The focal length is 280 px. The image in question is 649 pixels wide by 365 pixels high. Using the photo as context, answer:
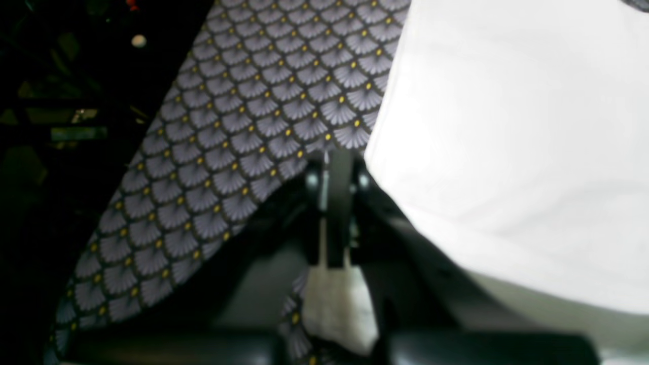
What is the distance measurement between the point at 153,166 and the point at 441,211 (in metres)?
0.27

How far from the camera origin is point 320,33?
11.40 inches

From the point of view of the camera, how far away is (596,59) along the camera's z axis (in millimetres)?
210

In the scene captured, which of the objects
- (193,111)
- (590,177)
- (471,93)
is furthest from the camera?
(193,111)

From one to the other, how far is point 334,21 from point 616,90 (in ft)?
0.81

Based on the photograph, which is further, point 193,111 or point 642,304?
point 193,111

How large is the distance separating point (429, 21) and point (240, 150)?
217mm

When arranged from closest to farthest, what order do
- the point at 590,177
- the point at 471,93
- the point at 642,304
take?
the point at 642,304 < the point at 590,177 < the point at 471,93

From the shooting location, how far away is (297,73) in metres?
0.28

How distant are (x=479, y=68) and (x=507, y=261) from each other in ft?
0.52

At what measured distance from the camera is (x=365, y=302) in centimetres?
18.1

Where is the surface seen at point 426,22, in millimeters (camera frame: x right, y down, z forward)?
(92, -156, 261)

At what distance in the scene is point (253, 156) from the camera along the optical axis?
251mm

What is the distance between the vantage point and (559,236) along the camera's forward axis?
17.0cm

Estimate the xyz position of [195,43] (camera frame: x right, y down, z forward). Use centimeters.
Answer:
(-16.3, -17.2, 33.2)

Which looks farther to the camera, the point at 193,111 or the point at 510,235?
the point at 193,111

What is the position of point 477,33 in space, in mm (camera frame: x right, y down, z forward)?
(131, -136, 244)

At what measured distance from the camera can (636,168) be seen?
17.5cm

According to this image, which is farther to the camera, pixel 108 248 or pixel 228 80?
pixel 228 80

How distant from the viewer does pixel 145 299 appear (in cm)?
22.1

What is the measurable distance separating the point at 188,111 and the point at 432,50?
0.821ft

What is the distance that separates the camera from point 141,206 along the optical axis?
0.26 m

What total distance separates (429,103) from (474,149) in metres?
0.05
